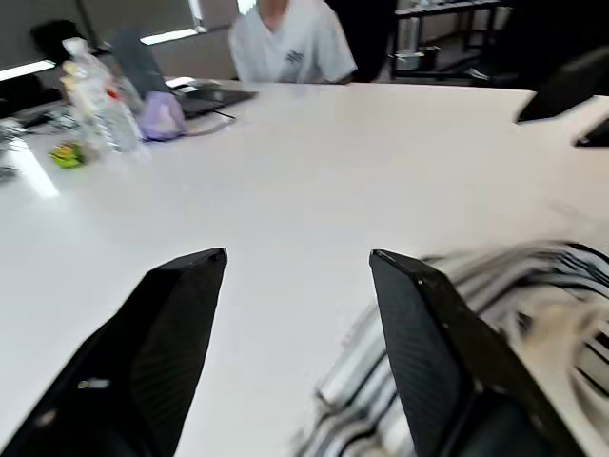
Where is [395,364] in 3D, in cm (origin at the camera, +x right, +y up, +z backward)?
(2.5, -3.4, -8.2)

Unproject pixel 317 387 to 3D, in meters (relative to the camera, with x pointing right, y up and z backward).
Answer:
(0.007, -0.092, -0.187)

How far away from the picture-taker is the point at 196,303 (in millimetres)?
79

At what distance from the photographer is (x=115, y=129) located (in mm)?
617

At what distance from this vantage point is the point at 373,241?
11.42 inches

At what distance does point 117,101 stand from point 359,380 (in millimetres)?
705

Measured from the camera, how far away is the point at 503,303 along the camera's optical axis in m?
0.202

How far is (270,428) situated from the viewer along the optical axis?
0.172 m

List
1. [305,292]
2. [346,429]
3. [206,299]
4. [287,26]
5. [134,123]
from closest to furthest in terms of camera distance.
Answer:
[206,299] → [346,429] → [305,292] → [134,123] → [287,26]

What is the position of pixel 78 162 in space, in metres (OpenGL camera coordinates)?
(-0.520, 0.187, -0.656)

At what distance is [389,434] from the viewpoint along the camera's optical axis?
16.0cm

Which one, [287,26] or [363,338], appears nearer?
[363,338]

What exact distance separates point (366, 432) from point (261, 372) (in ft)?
0.254

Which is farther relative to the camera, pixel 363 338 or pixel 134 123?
pixel 134 123

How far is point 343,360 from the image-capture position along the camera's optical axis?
0.198 metres

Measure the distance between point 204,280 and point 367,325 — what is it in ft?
0.523

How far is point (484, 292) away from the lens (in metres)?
0.212

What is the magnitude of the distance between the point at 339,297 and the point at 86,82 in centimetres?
66.3

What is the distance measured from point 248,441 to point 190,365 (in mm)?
128

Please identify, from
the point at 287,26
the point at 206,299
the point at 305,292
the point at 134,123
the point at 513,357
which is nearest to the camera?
the point at 513,357

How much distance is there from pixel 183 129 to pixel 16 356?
0.575m

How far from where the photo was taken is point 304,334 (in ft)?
0.718

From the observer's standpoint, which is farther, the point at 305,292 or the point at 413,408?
the point at 305,292
